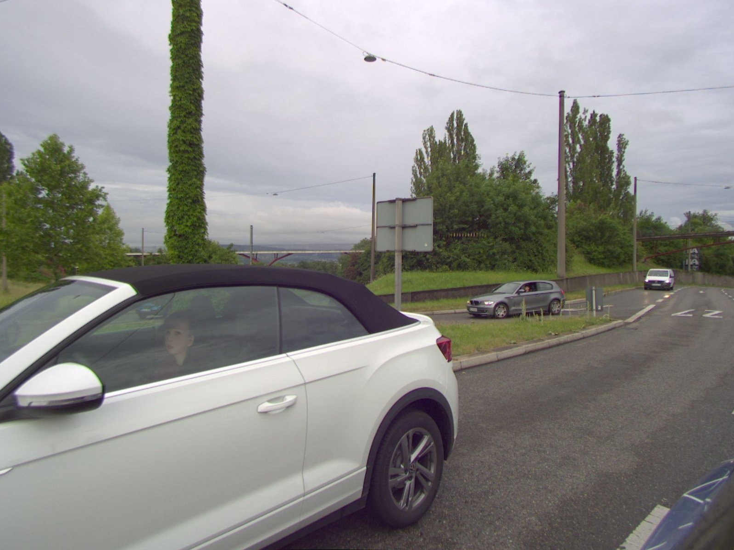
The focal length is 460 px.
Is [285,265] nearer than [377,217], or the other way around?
[285,265]

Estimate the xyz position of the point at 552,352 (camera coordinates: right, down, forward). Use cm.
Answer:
(350, 142, 895)

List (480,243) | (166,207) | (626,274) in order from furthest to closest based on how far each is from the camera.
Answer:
1. (626,274)
2. (480,243)
3. (166,207)

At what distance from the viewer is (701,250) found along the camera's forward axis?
79.5m

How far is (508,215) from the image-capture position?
3232 centimetres

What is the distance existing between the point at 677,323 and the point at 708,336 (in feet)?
9.84

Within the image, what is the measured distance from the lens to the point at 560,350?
9.19m

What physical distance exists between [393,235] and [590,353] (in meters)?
6.45

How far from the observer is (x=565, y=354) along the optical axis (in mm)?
8794

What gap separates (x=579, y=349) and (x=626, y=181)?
67.3 metres

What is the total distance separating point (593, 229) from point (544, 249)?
17.3 metres

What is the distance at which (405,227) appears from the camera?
13.6m

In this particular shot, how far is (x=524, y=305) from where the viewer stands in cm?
1501

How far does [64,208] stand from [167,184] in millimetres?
21356

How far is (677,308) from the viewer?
2095 cm

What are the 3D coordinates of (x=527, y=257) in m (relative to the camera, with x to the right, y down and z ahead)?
(11.03, -1.19, 32.43)

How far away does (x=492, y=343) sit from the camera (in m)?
9.09

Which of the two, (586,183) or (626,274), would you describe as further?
(586,183)

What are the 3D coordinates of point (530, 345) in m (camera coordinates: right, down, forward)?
(3.16, 1.33, 9.16)

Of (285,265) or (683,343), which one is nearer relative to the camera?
(285,265)

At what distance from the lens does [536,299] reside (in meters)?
18.7

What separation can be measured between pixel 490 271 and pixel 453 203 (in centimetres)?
1009

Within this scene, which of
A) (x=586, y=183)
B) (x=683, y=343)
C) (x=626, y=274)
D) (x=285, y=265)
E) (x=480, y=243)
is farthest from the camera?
(x=586, y=183)
